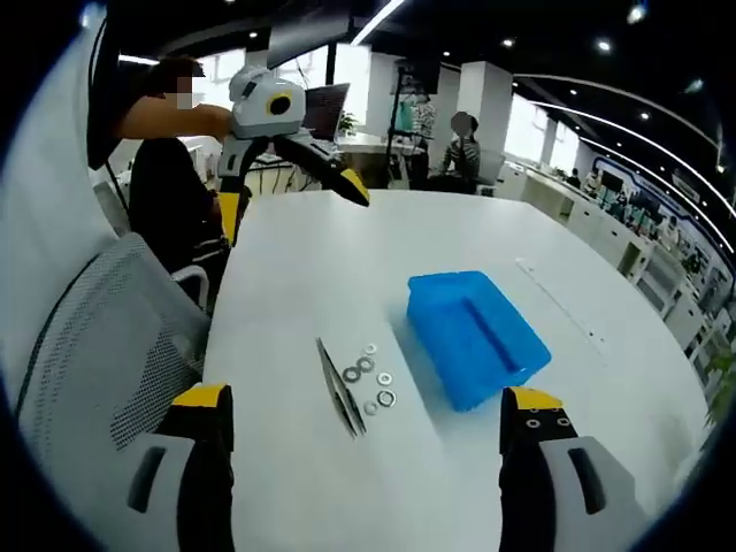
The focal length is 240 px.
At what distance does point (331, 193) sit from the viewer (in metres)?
0.682

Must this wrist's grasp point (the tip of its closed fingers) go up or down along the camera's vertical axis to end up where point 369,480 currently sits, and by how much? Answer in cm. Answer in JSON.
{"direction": "down", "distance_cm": 10.5}

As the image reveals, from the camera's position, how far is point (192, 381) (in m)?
0.214

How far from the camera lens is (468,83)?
296.3 centimetres

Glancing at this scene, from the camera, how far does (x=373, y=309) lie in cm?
31.9

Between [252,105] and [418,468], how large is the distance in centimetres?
37.2

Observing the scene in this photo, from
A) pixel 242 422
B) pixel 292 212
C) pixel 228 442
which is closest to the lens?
pixel 228 442

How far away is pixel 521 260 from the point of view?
0.478 m

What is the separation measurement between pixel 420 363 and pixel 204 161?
454.7 cm

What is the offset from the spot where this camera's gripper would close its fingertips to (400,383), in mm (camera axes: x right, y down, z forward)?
(29, 45, 110)

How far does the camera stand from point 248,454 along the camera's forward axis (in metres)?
0.154

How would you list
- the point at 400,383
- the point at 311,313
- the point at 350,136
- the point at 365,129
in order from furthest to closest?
the point at 365,129, the point at 350,136, the point at 311,313, the point at 400,383

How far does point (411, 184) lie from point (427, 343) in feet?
7.403

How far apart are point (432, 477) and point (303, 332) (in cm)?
21.2

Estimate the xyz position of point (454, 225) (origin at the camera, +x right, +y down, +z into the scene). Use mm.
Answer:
(216, -139, 576)

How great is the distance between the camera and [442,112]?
12.004 feet

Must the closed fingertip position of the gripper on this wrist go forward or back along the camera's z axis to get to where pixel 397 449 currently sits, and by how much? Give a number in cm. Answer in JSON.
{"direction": "forward", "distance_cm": 5.3}

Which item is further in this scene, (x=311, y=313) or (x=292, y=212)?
(x=292, y=212)

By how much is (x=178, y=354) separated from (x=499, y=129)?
4917mm

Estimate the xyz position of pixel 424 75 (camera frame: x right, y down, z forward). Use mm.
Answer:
(416, -1534, 1292)

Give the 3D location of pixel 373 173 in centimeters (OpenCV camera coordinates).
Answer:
(4.7, -124.1, 260.3)

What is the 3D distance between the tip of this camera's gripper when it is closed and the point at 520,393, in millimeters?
76

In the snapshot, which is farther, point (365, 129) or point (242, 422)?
point (365, 129)

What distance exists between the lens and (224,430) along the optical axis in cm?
6.8

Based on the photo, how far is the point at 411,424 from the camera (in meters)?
0.199

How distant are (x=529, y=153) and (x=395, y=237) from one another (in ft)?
18.761

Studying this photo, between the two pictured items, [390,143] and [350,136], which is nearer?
[390,143]
